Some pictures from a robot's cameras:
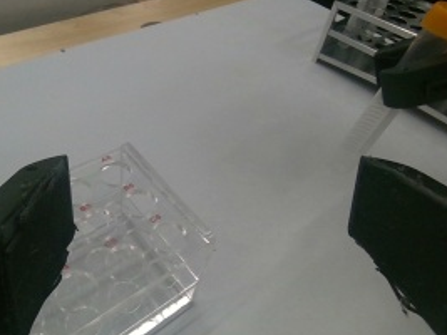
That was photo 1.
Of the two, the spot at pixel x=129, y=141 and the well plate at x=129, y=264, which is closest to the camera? The well plate at x=129, y=264.
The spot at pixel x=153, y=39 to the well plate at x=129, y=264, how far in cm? Roughly 34.1 centimeters.
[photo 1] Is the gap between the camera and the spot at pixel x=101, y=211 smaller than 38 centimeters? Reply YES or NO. YES.
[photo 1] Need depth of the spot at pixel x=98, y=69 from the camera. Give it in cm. Roughly 37.2 centimeters.
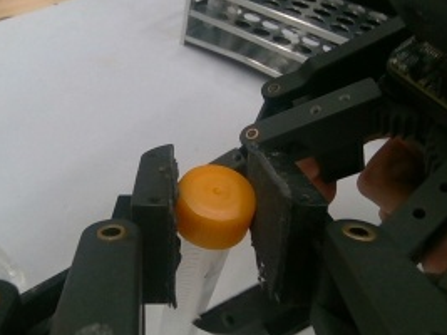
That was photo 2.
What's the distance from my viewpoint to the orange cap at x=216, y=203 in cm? Roughly 9.0 centimeters.
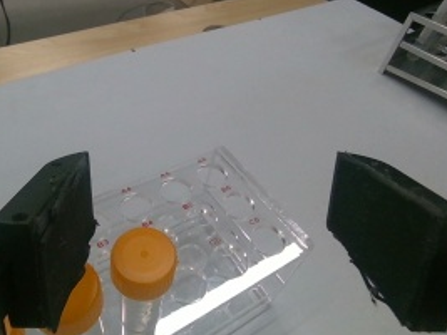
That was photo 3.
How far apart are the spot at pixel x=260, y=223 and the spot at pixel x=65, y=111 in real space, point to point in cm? Roughly 22.4 centimeters.
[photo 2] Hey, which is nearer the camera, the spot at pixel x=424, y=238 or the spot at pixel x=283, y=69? The spot at pixel x=424, y=238.
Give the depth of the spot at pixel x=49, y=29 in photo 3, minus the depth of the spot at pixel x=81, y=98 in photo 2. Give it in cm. 137.2 centimeters.
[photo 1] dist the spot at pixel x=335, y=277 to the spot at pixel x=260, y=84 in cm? Roughly 22.4 centimeters.
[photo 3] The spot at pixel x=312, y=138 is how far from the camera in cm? Roughly 35.8 centimeters.
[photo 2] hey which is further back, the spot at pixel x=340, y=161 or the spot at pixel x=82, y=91 The spot at pixel x=82, y=91.
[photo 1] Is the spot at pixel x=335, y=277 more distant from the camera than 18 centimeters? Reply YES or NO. YES.
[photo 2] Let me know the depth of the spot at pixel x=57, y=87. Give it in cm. Roughly 32.2 centimeters.
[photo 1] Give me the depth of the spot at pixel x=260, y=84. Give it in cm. Roughly 40.6 centimeters.
